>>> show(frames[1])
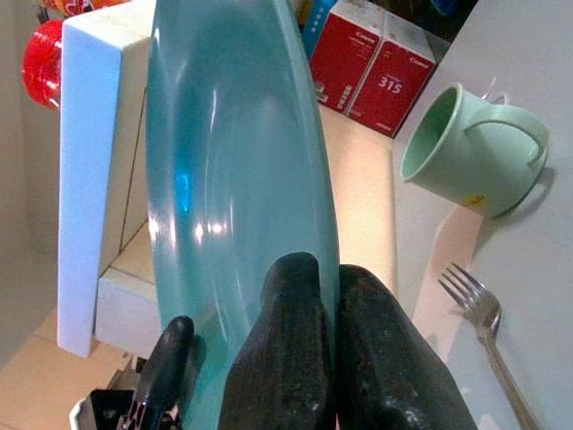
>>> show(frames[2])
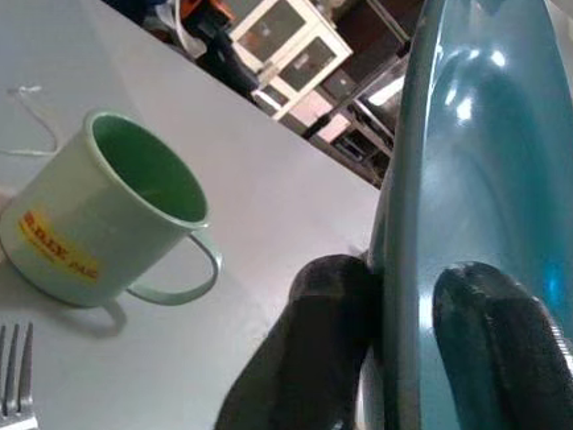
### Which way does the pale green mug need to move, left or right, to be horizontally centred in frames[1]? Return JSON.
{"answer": "left"}

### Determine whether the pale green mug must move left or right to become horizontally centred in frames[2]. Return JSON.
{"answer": "right"}

